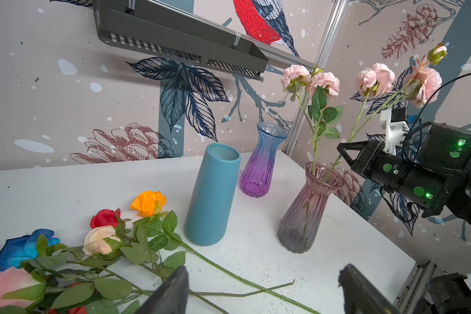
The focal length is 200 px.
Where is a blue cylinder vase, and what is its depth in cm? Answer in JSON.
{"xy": [217, 175], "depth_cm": 38.2}
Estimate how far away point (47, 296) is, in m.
0.260
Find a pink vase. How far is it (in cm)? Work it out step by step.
Position in the image: (297, 230)
Edges: (286, 248), (328, 167)
Size in pixels = √((328 - 286)² + (248 - 167)²) = 91 px
Physical size ≈ 22.7 cm
Distance from the camera = focal length × physical size / size in pixels = 200 × 22.7 / 91 = 49.9 cm
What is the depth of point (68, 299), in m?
0.253
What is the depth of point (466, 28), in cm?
54.6
